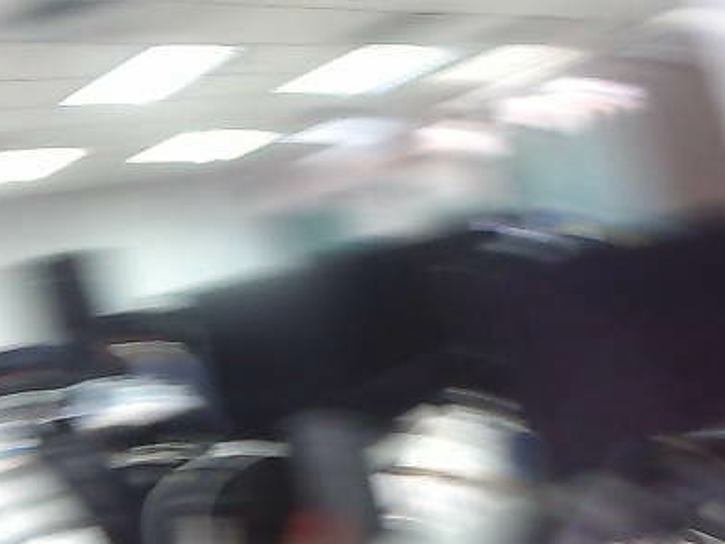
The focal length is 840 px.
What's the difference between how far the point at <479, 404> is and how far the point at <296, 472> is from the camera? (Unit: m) approx. 0.25 meters
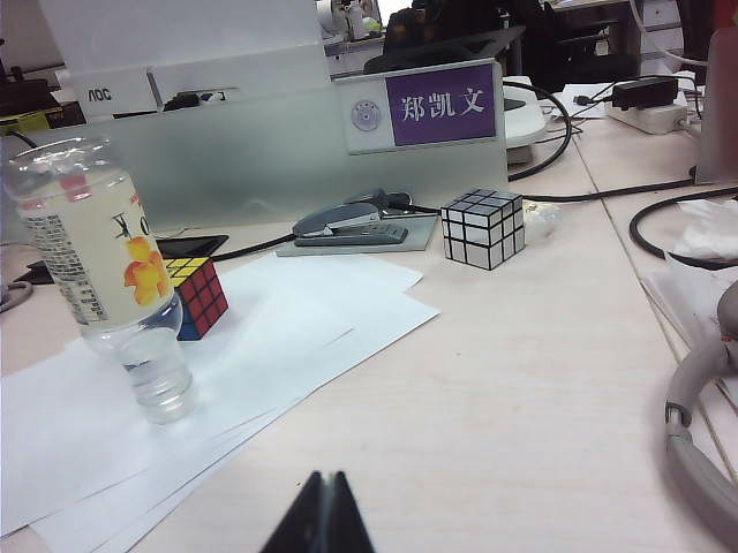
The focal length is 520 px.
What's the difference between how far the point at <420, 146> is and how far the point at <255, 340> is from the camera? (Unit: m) approx. 0.17 meters
